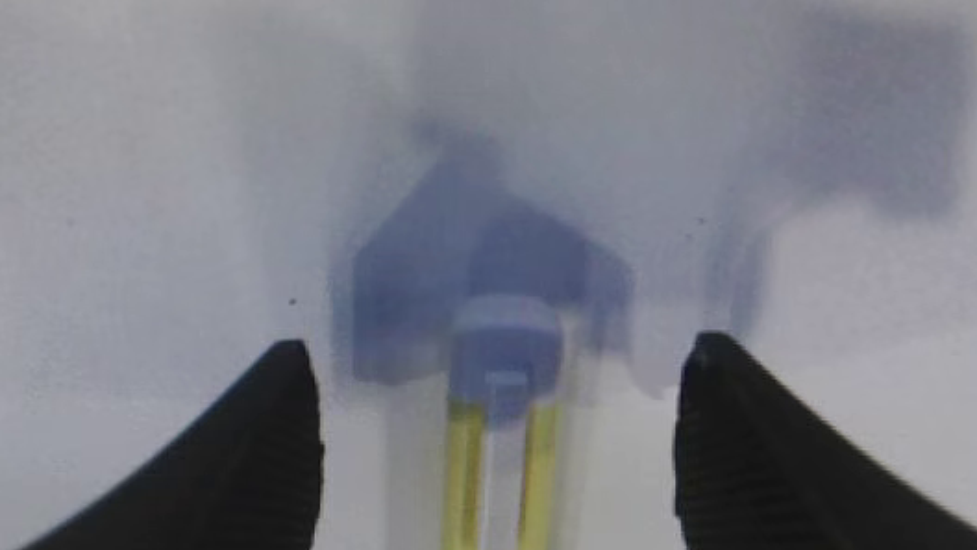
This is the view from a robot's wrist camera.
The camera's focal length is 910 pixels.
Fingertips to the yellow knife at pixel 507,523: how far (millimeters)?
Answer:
23
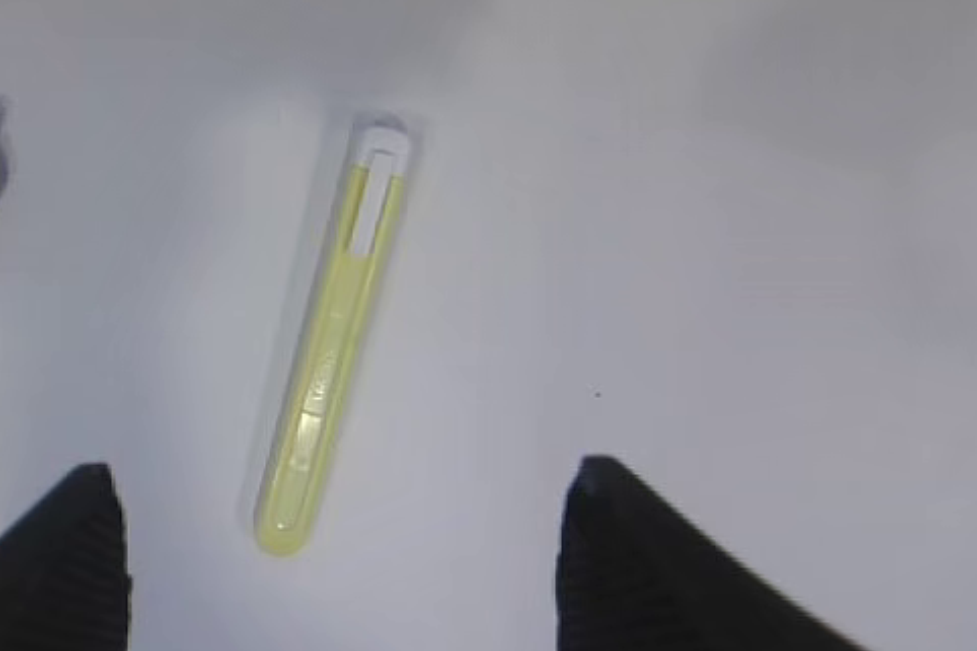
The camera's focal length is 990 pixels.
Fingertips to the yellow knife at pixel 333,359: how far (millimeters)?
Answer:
163
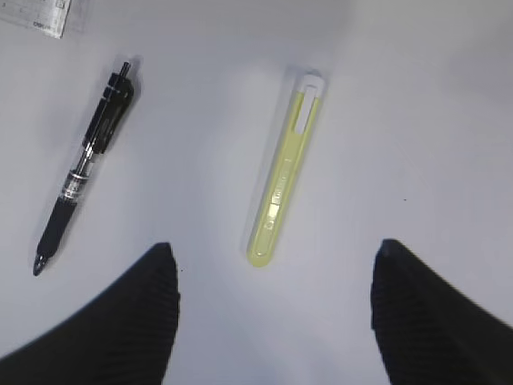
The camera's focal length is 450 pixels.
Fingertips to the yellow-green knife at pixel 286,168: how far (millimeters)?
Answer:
160
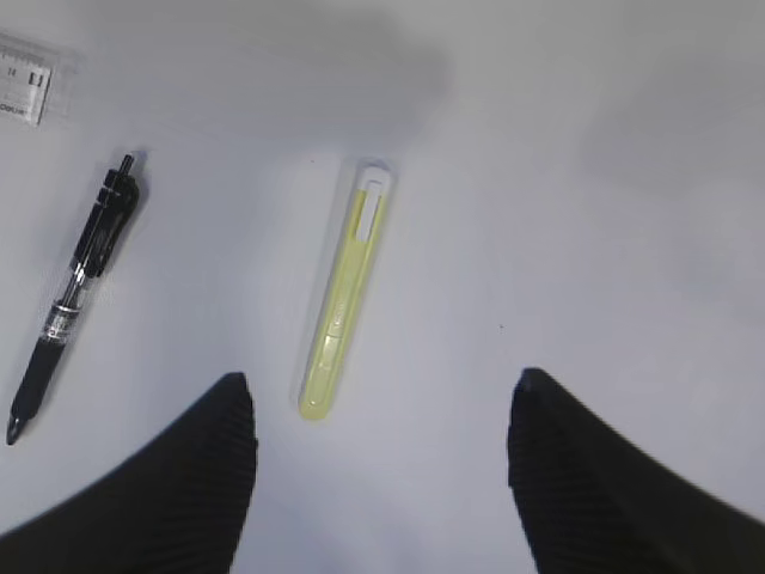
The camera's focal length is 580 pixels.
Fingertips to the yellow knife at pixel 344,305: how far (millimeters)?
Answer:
163
